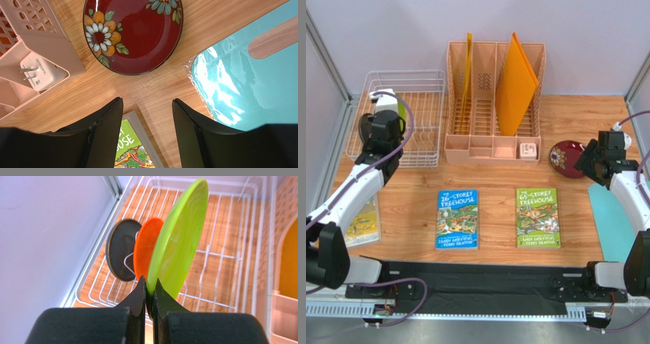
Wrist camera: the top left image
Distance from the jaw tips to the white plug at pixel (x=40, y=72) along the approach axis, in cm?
7.9
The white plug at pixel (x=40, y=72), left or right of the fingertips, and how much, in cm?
left by 16.6
